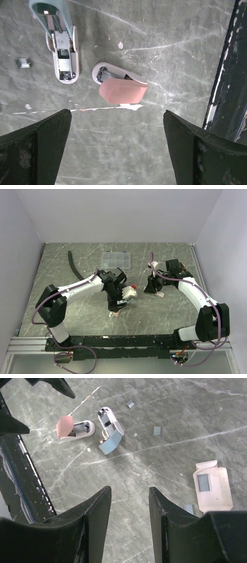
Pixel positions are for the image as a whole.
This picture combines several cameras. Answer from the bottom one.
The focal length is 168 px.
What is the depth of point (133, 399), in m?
0.281
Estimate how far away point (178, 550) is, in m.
0.056
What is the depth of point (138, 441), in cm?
27.8
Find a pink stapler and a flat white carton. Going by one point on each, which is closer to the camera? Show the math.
Pink stapler: at (73, 427), depth ≈ 30.0 cm
Flat white carton: at (213, 486), depth ≈ 23.0 cm
Comparison: 23.0 < 30.0
Answer: flat white carton
